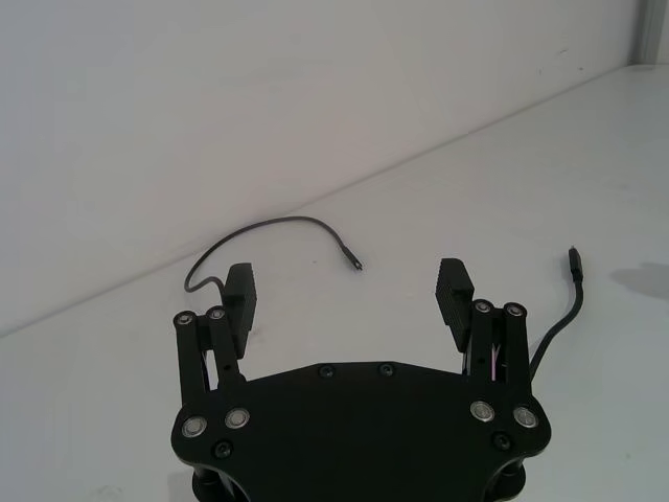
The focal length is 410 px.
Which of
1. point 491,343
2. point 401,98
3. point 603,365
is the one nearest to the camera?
point 491,343

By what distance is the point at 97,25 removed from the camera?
1.239 ft

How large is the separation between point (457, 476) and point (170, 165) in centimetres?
46.0

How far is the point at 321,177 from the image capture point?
557 mm

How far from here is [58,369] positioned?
0.419m

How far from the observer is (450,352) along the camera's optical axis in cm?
31.5

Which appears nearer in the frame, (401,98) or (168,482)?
(168,482)

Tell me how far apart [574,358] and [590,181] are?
0.250 meters

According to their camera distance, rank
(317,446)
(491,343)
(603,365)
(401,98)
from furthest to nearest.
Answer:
1. (401,98)
2. (603,365)
3. (491,343)
4. (317,446)

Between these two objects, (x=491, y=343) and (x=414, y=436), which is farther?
(x=491, y=343)

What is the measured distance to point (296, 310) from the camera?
0.402 m

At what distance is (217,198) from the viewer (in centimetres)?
51.2

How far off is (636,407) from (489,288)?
0.138 metres

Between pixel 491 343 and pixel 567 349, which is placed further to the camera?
pixel 567 349

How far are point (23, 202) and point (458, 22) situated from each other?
1.829 feet

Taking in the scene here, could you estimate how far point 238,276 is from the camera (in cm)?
16.5

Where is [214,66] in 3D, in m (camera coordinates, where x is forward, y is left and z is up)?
(0.437, 0.127, 0.199)

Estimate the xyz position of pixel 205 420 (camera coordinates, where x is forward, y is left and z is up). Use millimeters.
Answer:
(103, 32, -43)

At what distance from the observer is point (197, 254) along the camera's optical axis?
1.737 feet

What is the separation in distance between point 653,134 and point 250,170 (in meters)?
0.486

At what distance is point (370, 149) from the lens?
568 mm

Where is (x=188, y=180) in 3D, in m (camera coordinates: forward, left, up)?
(0.487, 0.172, 0.086)

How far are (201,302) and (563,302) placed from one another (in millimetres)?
355
